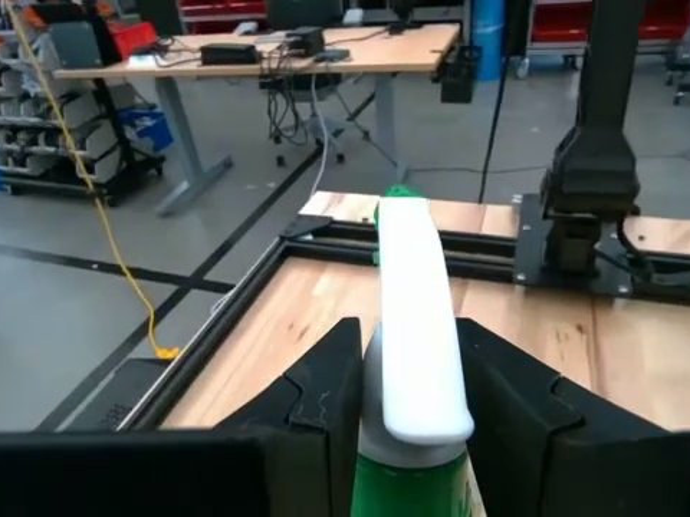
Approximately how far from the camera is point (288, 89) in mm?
2353

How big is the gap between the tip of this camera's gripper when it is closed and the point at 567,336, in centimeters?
42.7

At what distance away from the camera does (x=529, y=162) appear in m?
2.678

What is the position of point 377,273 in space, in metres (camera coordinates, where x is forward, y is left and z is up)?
(0.596, -0.042, -0.019)

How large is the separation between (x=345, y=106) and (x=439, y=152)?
2.737 feet

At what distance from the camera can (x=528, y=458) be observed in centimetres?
6.4

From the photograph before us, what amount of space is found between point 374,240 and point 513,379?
22.79 inches

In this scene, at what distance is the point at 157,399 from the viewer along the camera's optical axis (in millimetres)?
455

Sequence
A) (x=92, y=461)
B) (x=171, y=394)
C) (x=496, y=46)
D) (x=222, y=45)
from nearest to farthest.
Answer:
(x=92, y=461)
(x=171, y=394)
(x=222, y=45)
(x=496, y=46)

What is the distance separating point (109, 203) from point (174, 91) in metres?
0.779

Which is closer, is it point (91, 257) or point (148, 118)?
point (91, 257)

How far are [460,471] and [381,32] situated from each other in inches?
92.71

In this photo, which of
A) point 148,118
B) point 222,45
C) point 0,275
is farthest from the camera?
point 148,118

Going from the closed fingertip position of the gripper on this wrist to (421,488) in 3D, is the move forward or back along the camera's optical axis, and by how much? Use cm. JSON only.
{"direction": "back", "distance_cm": 2.2}

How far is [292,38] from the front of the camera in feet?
6.469

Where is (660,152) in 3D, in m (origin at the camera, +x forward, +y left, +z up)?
(2.589, -1.824, 0.611)

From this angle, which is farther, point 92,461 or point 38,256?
point 38,256

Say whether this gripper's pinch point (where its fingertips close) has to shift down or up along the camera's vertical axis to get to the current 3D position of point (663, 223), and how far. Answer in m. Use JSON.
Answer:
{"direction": "up", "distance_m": 0.068}

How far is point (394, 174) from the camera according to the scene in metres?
2.581

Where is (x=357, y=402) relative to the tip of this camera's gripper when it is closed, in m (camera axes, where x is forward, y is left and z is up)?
(-0.018, 0.013, -0.008)

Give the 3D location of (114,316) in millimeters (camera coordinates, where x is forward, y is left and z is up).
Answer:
(1947, 946, -240)

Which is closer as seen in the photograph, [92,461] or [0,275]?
[92,461]

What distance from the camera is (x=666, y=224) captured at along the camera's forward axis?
1.980 feet

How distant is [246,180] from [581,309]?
2559 mm

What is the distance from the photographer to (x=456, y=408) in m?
0.076

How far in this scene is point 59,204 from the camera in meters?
2.860

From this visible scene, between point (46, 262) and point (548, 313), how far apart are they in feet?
8.244
